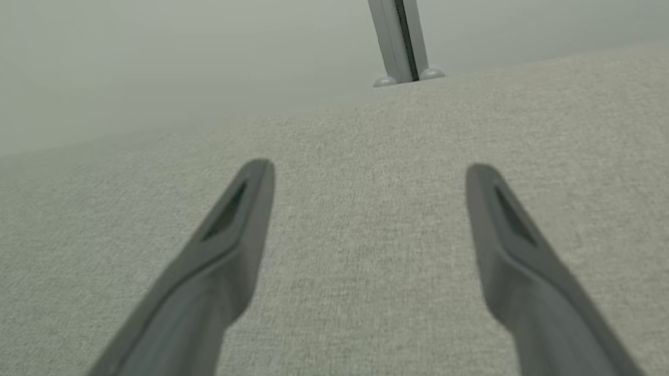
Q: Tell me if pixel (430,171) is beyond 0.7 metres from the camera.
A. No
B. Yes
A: A
